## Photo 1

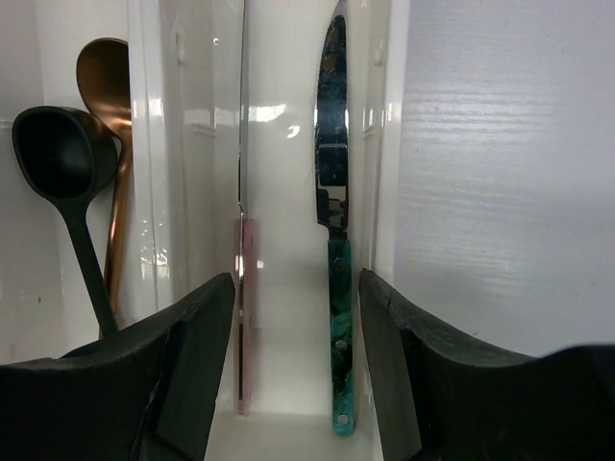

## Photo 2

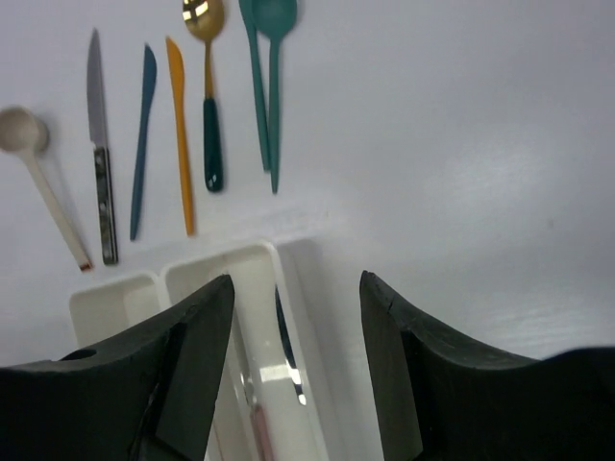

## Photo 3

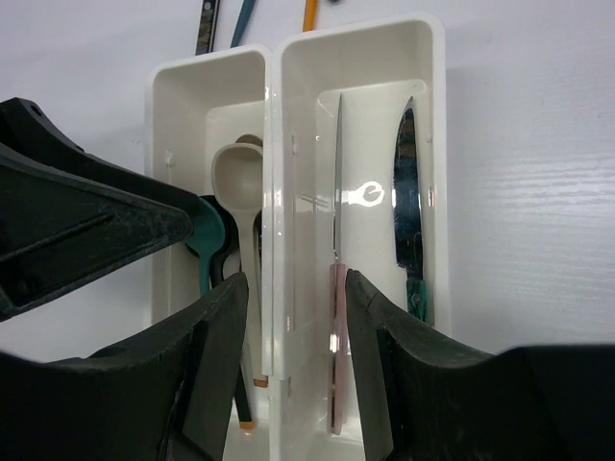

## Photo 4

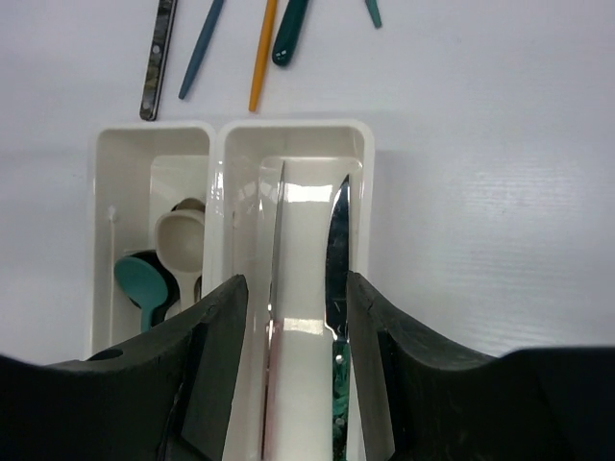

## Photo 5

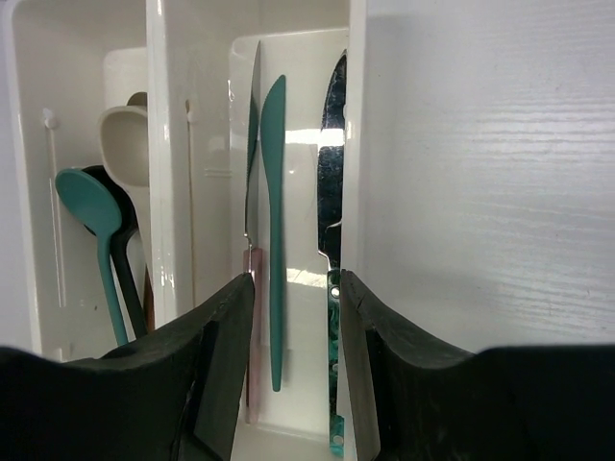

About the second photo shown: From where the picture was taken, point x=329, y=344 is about 31 cm away.
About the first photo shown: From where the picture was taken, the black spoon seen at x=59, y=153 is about 19 cm away.
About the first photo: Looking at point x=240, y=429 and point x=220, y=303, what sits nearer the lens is point x=220, y=303.
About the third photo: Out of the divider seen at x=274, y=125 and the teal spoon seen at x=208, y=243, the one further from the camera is the teal spoon.
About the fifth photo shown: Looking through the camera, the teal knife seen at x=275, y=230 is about 23 cm away.
